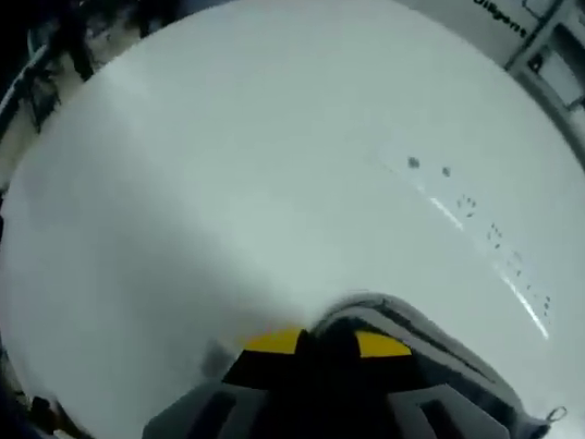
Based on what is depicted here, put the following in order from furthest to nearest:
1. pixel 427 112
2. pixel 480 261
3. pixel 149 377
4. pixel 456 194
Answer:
pixel 427 112 > pixel 456 194 > pixel 480 261 > pixel 149 377

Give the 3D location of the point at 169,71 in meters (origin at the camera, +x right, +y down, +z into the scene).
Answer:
(-0.157, -0.180, 0.210)

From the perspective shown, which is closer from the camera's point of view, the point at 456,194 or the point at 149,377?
the point at 149,377

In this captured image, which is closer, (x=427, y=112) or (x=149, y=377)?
(x=149, y=377)

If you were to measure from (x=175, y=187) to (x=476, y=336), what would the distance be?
0.851 feet

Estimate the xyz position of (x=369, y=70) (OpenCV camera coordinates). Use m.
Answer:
(0.085, -0.177, 0.219)

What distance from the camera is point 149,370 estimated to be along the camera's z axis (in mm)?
109

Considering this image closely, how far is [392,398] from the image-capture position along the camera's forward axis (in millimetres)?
49

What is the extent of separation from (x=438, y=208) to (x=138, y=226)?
23.2 cm

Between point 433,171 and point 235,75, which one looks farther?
point 235,75

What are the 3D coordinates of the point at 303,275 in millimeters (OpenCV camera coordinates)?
(6, 34, 138)

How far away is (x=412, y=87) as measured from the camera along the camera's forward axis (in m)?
0.21

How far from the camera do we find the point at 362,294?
0.13m

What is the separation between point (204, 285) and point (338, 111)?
17.5 cm

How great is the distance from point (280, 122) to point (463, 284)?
0.645 ft

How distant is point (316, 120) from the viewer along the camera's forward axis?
182 millimetres

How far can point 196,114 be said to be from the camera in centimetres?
18.1

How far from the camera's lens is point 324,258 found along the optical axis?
14.2cm

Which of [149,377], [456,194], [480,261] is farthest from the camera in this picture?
[456,194]

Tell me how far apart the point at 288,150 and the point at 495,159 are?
239 millimetres

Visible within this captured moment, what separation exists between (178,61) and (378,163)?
0.903 feet

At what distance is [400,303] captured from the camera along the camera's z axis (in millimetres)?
127

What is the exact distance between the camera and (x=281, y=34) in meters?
0.24
